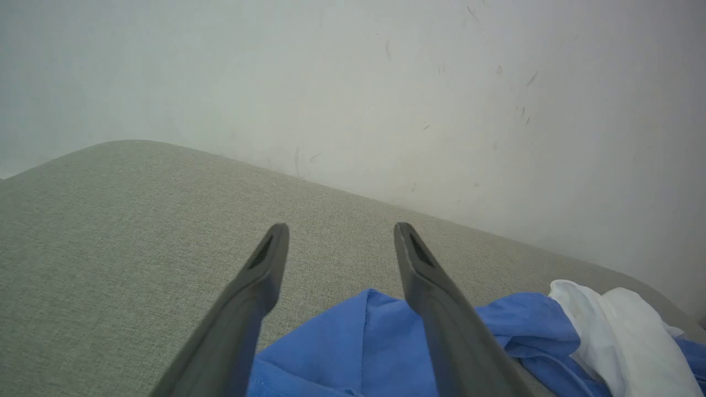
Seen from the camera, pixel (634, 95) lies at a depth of 18.8 inches.
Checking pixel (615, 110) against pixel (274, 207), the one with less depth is pixel (274, 207).
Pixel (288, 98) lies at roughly 20.7 inches from the camera.
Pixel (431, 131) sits 21.1 inches from the camera.
